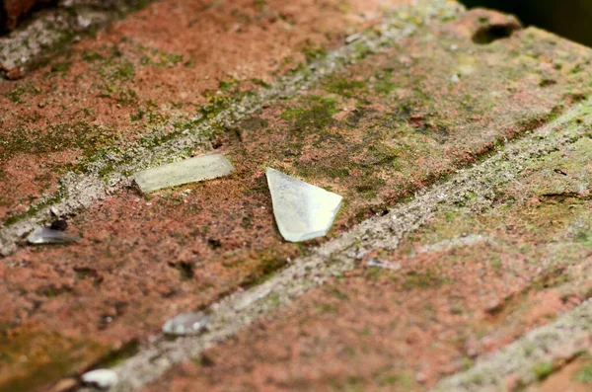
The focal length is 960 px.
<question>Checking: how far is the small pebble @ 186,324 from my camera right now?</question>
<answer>23.7 cm</answer>
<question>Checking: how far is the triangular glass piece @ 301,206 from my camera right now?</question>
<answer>26.7 cm</answer>
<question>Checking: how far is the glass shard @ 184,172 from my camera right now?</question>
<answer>28.2 cm</answer>
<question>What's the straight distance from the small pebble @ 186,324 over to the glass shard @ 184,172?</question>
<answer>6.0 cm</answer>
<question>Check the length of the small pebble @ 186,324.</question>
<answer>1.2 cm</answer>
